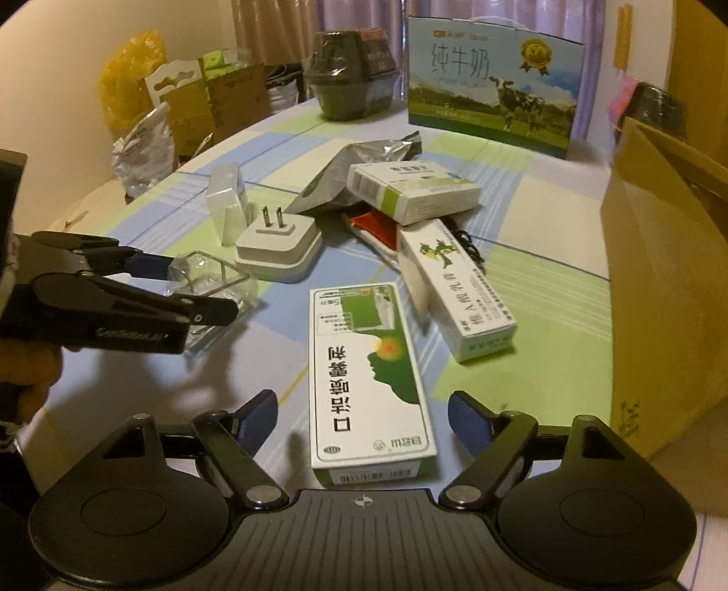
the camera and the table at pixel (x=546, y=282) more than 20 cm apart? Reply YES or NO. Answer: YES
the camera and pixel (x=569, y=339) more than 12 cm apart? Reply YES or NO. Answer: YES
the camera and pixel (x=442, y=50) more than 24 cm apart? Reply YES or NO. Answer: YES
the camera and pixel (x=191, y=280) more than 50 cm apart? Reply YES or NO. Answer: NO
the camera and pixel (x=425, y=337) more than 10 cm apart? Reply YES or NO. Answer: YES
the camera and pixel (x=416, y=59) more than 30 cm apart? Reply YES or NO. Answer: YES
